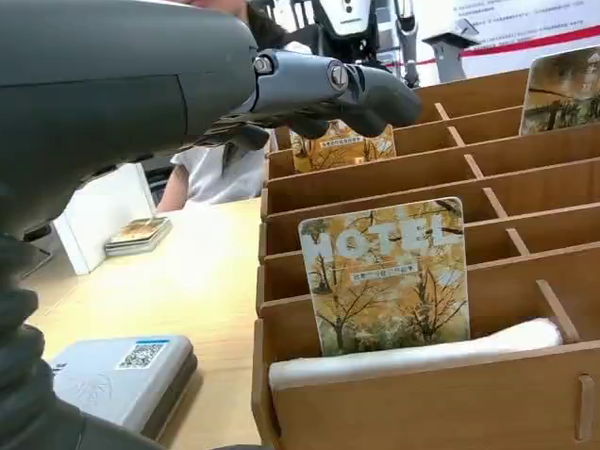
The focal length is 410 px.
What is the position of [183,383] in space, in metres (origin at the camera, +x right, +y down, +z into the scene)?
(-0.066, 0.091, 0.232)

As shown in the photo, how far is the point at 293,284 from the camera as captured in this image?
16.7 cm

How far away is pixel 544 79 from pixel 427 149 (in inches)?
2.47

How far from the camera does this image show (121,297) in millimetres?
379

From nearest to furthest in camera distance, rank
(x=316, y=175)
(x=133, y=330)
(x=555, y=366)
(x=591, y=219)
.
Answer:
(x=555, y=366) < (x=591, y=219) < (x=316, y=175) < (x=133, y=330)

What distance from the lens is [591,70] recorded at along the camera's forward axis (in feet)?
0.575

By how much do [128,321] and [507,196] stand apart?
293 millimetres

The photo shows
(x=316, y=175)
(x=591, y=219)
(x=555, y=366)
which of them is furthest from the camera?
(x=316, y=175)

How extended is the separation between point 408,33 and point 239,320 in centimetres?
187.0

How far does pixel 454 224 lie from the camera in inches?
5.03

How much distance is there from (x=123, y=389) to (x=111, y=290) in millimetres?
213

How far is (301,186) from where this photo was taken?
204mm

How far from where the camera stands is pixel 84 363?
0.239 metres

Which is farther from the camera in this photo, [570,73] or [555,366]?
[570,73]

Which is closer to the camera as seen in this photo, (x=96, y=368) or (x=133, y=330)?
(x=96, y=368)

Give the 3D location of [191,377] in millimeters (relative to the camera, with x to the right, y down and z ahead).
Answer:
(-65, 92, 245)

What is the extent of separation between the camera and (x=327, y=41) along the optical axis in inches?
72.45

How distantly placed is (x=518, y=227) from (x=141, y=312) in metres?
0.297

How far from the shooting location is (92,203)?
48.6 centimetres

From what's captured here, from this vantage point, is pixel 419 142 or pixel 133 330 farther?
pixel 133 330

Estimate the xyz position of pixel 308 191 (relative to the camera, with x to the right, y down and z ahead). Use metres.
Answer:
(0.004, -0.017, 0.205)

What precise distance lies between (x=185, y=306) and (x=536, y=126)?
282mm

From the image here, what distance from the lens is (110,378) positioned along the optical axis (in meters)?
0.219
